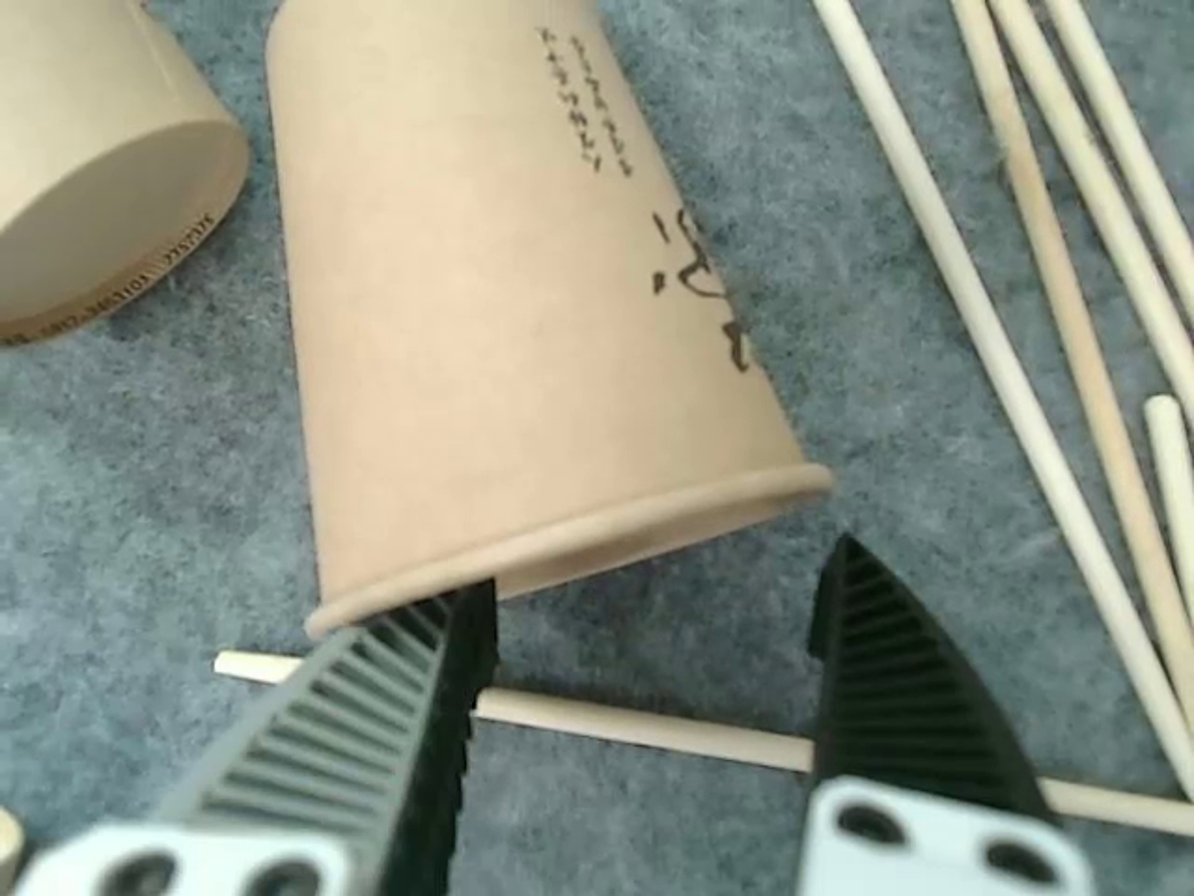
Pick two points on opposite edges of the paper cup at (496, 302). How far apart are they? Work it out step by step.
Real span ≈ 6.0 cm
Opposite edges: (294, 317), (722, 287)
Span in the image = sqrt((722 - 294)^2 + (317 - 287)^2) = 429 px
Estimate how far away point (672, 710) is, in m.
0.165
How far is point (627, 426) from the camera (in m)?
0.097
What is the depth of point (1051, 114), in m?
0.172
